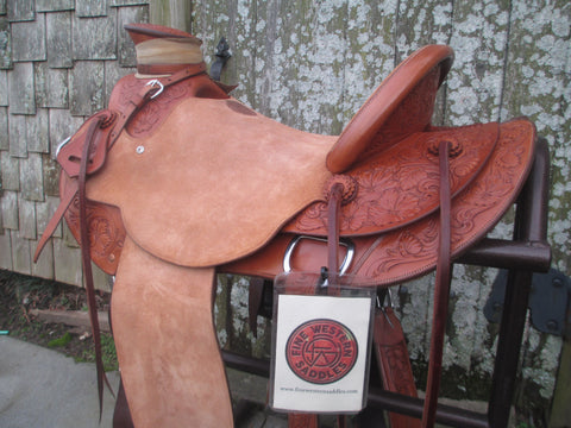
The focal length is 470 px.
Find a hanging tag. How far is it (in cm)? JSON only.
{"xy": [320, 344], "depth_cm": 53.7}
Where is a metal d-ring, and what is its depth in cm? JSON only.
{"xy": [320, 240], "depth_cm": 60.5}
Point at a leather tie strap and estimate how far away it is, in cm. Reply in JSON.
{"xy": [88, 268], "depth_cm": 68.9}
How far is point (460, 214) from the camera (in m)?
0.545
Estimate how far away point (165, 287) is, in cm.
62.7
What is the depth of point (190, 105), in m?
0.764
